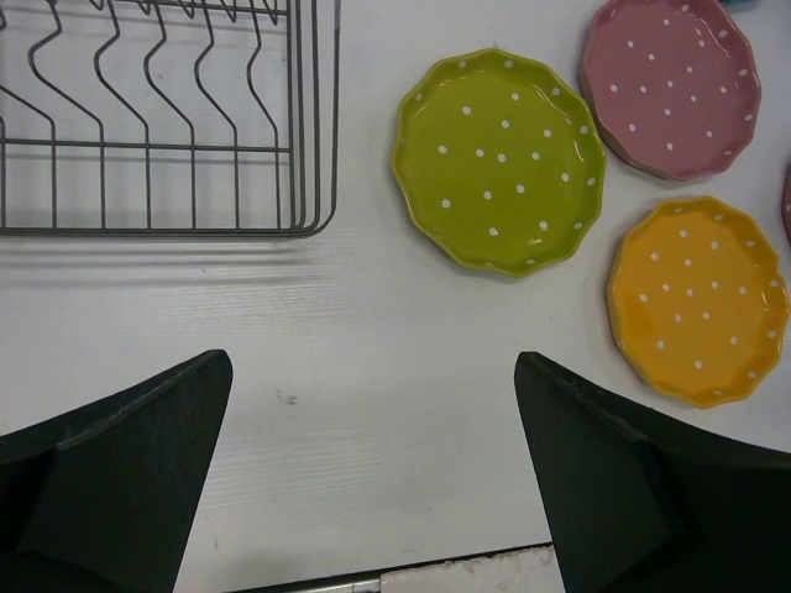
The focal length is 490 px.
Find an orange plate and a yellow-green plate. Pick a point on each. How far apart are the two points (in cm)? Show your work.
Orange plate: pixel (696, 295), depth: about 45.0 cm
Yellow-green plate: pixel (498, 153), depth: about 41.4 cm
Difference across the image: about 22.9 cm
Depth difference = 45.0 - 41.4 = 3.6 cm
Total distance = sqrt(difference across the image^2 + depth difference^2) = sqrt(22.9^2 + 3.6^2) = 23.2 cm
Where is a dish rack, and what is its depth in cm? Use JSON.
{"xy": [161, 117], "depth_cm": 35.8}
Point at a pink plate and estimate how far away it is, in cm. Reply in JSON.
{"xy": [671, 87], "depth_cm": 46.0}
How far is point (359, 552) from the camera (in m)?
0.374
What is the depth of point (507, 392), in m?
0.410
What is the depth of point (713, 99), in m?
0.469
